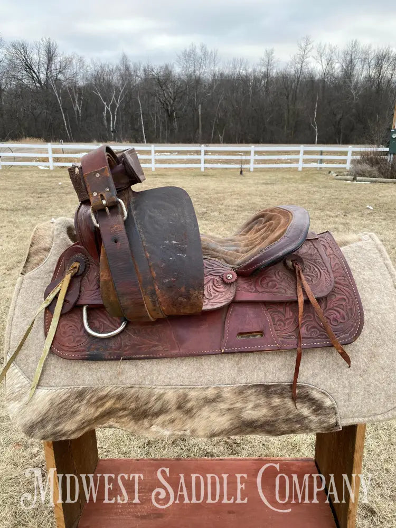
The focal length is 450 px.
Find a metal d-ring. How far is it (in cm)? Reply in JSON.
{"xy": [95, 332], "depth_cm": 85.9}
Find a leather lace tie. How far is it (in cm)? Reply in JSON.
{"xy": [322, 319], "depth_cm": 85.3}
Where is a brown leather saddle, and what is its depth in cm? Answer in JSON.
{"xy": [192, 277], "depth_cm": 80.3}
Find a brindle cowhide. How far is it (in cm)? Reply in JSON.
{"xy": [162, 401], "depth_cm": 86.8}
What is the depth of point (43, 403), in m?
0.844
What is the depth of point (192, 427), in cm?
87.5
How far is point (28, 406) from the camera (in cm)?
84.2
